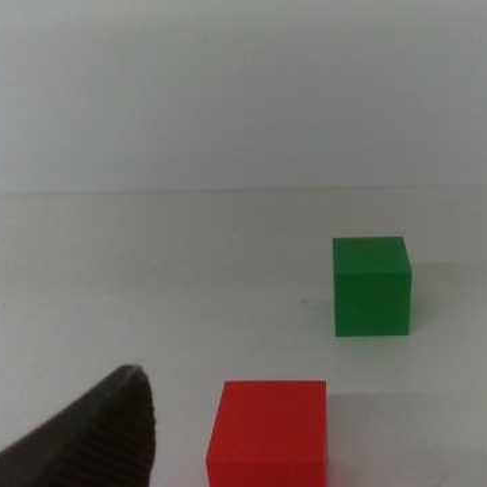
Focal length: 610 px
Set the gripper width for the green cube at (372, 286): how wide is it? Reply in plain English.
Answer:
About 50 mm across.
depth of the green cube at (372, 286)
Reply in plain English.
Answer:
396 mm.
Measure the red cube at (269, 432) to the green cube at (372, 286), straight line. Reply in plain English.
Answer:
~152 mm
